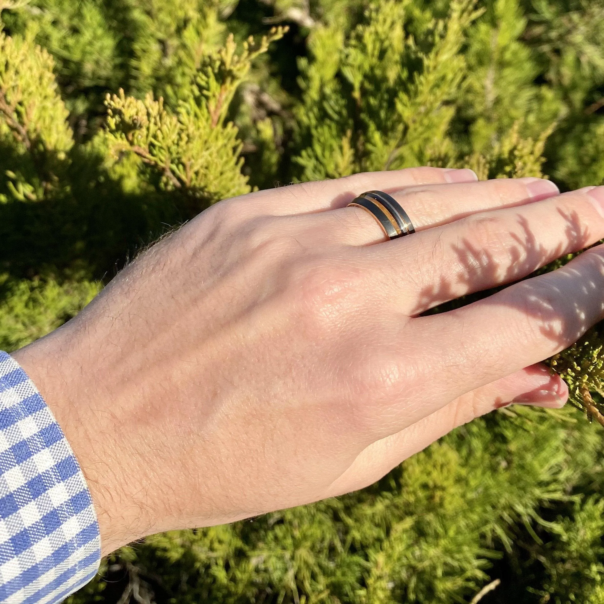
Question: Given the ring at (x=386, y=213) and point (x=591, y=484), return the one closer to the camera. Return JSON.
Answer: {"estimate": "ring at (x=386, y=213)"}

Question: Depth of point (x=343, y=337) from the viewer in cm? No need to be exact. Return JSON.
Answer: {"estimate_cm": 19}

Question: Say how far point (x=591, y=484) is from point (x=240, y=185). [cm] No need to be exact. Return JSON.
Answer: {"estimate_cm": 17}

